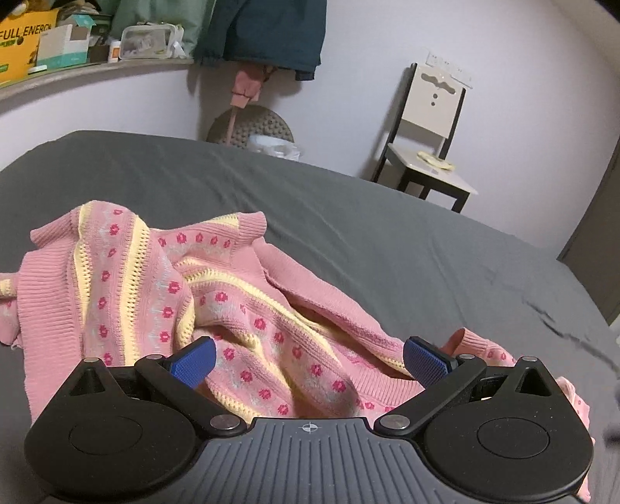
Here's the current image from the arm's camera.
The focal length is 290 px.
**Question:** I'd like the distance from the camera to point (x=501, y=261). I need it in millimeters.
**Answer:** 461 mm

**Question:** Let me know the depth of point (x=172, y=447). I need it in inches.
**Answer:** 1.9 in

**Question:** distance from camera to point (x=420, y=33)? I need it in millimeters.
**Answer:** 1109 mm

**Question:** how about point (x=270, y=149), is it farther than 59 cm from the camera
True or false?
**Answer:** True

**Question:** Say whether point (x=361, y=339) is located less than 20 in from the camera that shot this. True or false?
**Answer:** True

